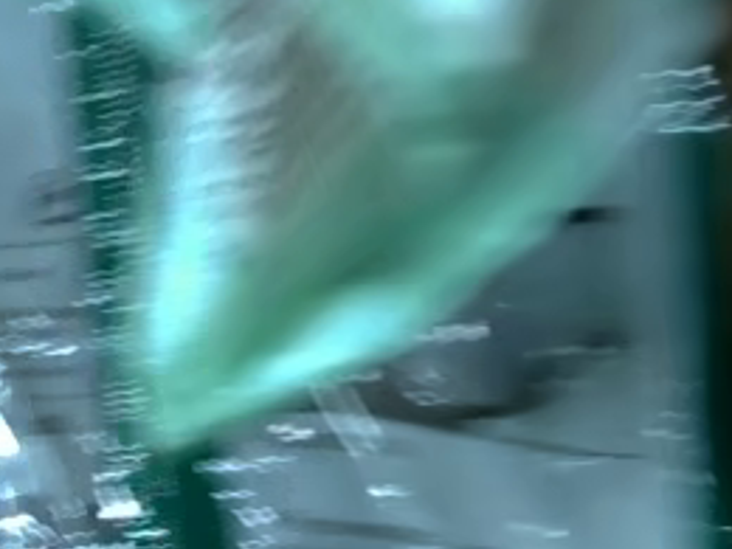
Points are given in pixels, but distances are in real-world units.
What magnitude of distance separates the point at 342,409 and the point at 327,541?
0.018 meters

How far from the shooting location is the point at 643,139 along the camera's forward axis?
87 mm

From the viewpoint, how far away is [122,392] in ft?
0.408

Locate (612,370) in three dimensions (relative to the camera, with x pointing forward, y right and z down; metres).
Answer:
(0.091, 0.025, 0.010)

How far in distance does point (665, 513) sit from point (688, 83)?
0.043 metres

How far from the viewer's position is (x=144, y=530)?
0.416 feet

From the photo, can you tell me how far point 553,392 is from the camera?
0.094 m

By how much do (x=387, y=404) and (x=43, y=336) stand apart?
5.6 cm

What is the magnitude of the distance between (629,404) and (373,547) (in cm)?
3.7

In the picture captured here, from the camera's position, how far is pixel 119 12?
109 mm

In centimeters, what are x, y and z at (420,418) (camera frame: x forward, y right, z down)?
(10.2, 0.6, 1.6)

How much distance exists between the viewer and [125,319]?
121 millimetres

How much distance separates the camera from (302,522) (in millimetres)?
113

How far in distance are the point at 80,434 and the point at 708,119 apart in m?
0.093

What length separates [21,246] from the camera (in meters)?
0.130

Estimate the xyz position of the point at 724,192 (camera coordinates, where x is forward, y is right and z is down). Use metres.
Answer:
(0.091, 0.036, -0.008)

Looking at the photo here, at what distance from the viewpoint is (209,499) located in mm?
119
